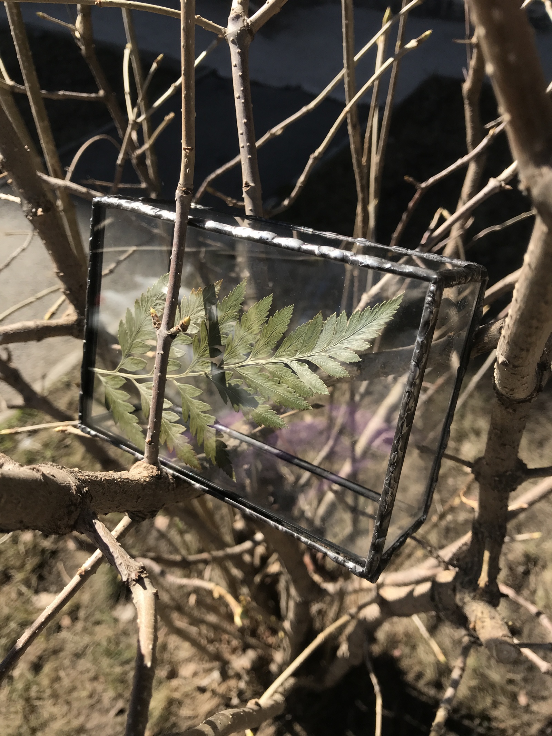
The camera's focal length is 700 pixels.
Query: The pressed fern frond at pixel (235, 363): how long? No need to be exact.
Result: Around 11 cm long.
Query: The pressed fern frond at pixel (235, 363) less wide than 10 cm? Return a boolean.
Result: true
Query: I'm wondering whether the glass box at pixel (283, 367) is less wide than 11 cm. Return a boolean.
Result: false
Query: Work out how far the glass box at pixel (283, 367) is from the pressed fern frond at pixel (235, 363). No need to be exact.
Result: ~2 cm
